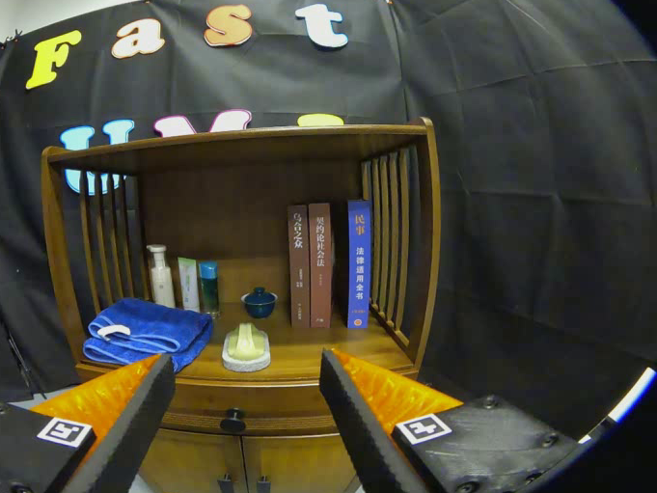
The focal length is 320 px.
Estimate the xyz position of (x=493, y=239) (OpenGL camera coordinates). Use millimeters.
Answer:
(509, 13, -868)

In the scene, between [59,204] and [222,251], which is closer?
[59,204]

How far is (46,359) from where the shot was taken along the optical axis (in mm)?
923

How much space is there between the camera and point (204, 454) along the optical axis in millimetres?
404

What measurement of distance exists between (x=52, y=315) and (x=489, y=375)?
169.7 cm

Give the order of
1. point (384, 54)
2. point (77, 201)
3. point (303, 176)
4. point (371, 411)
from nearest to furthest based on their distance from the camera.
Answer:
point (371, 411) < point (303, 176) < point (77, 201) < point (384, 54)

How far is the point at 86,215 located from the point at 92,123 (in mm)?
780

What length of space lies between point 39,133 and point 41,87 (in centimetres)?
27.4

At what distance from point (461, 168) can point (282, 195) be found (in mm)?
635

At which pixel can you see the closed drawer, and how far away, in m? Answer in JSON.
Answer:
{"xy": [243, 400], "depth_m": 0.400}

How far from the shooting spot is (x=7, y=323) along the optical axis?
2.612 feet

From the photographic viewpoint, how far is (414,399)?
0.099 metres

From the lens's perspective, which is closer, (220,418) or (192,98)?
(220,418)

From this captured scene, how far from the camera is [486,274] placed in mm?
898

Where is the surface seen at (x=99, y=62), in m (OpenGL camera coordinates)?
(-0.872, 0.872, -0.813)

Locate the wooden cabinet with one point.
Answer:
(240, 289)

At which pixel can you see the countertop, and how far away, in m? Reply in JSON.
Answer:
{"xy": [298, 355], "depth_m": 0.489}

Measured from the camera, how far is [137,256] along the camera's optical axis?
0.644 m

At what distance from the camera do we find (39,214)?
83.7 cm

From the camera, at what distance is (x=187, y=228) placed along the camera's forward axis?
69.3 cm
